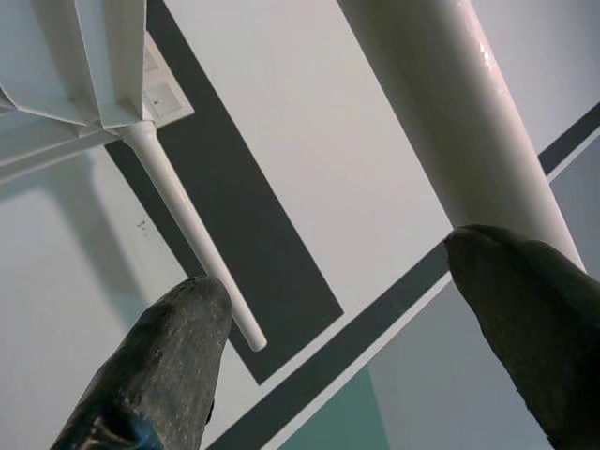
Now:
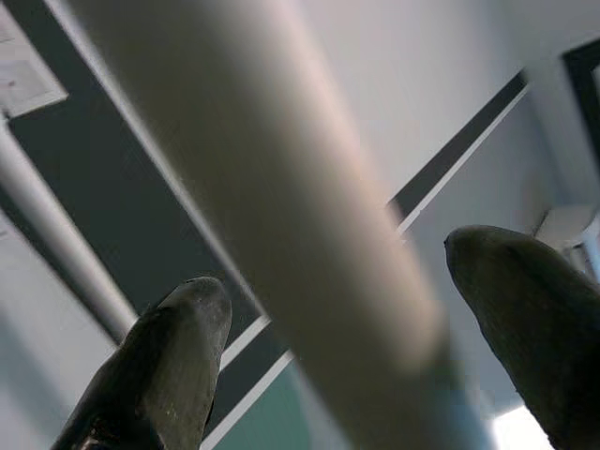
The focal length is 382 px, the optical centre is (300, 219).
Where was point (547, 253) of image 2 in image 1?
on the gripper
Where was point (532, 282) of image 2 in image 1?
on the gripper
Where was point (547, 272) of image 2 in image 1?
on the gripper
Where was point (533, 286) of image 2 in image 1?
on the gripper
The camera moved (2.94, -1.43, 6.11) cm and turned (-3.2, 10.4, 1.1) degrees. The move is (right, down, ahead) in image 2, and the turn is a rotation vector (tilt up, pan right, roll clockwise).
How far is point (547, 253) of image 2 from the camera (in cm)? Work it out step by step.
Match in image 1: it moves with the camera, so can't triangulate
Estimated depth: about 7.1 cm
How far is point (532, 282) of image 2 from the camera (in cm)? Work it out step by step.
Match in image 1: it moves with the camera, so can't triangulate
Estimated depth: about 7.0 cm
